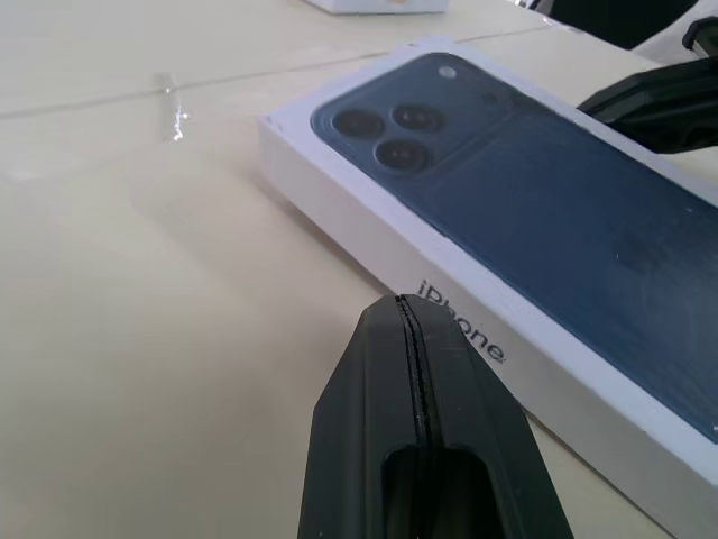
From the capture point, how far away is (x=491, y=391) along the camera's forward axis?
0.067 meters

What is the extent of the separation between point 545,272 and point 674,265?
0.046 meters

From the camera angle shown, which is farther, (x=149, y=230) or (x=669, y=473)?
(x=149, y=230)

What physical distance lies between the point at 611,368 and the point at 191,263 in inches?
4.83

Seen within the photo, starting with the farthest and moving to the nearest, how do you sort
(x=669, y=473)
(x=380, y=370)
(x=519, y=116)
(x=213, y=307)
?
(x=519, y=116), (x=213, y=307), (x=669, y=473), (x=380, y=370)

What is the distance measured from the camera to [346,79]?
162 millimetres

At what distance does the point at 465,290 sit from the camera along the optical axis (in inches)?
4.45

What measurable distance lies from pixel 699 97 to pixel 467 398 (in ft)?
0.536

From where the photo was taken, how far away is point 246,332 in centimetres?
12.7

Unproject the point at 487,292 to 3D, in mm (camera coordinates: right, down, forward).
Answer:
(32, 5, 112)

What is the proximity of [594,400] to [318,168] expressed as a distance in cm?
9.7

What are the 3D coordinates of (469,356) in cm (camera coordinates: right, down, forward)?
(1.7, 1.3, 7.1)

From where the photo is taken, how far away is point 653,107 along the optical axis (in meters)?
0.163

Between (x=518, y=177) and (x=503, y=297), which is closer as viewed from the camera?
(x=503, y=297)

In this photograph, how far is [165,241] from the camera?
14.6 centimetres

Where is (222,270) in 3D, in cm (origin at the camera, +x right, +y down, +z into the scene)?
(-4.4, -0.1, 14.2)

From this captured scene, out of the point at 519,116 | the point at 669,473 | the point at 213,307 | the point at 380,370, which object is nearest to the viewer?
the point at 380,370

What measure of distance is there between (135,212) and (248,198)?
4.0cm

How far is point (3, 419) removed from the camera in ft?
0.322

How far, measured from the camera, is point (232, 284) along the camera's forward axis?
5.45 inches

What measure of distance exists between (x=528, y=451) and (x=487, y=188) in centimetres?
9.4

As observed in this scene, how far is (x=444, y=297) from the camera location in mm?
119

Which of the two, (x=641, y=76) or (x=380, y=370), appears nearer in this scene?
(x=380, y=370)
